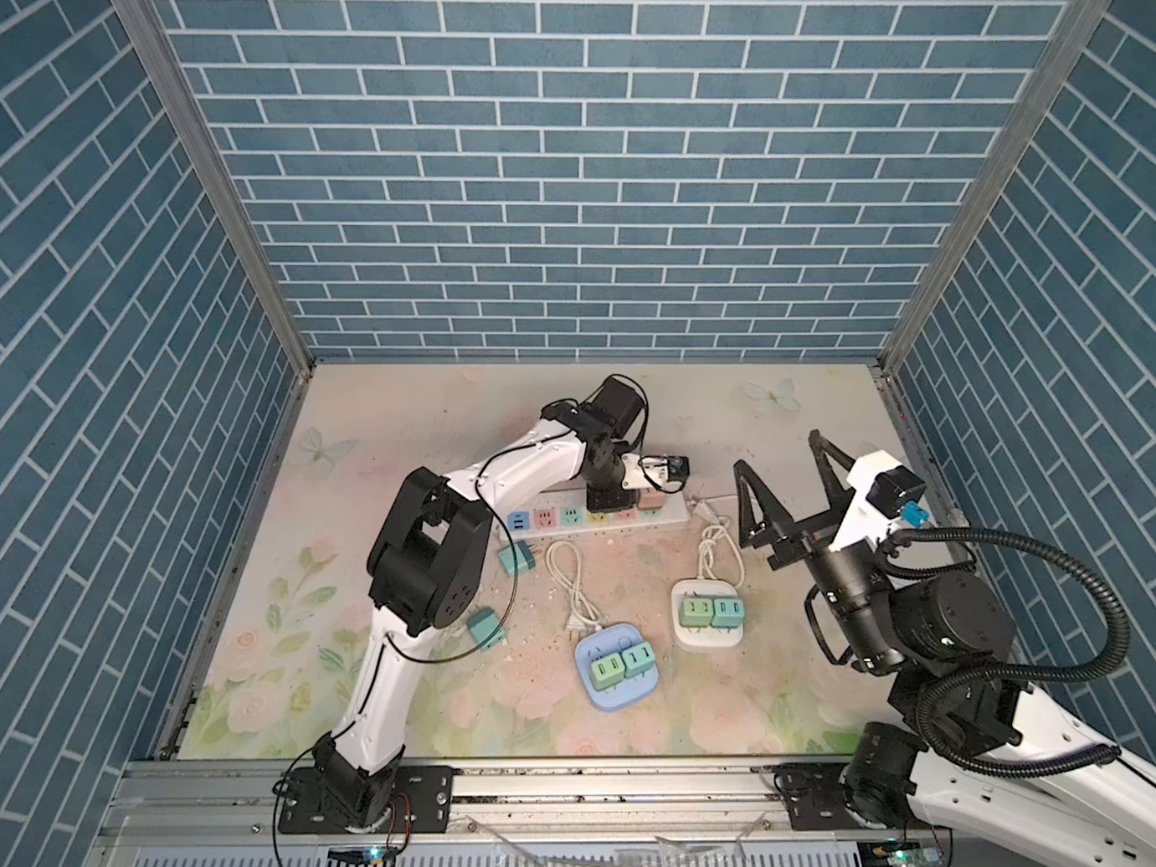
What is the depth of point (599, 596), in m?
0.927
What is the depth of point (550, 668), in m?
0.859
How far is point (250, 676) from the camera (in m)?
0.849
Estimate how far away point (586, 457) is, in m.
0.713
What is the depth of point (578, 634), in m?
0.877
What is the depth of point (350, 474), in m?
1.070
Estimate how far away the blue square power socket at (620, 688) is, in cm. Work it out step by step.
Endpoints: (581, 693), (659, 684)
Actual size ≈ 10.5 cm
Size in the image = √((659 - 581)² + (693 - 684)²) = 79 px
Focal length ≈ 620 px
Distance from the camera = focal length × actual size / size in the image = 620 × 10.5 / 79 = 82.4 cm
